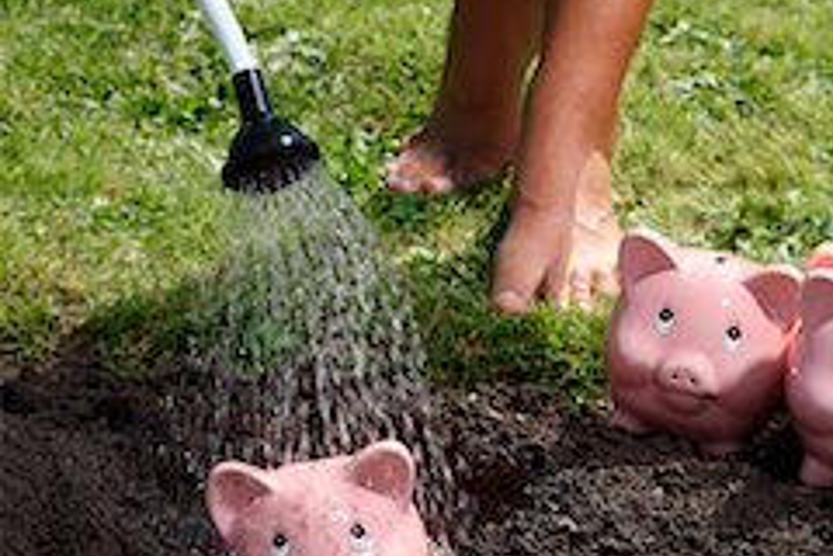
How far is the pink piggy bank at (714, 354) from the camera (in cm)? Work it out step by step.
Opposite edges: (721, 252), (673, 436)
Physical size: about 15.2 cm
Apparent size = sqrt((721 - 673)^2 + (436 - 252)^2) = 190 px
Focal length: about 2990 px
Distance from the camera = focal length * physical size / apparent size = 2990 * 15.2 / 190 = 239.2 cm
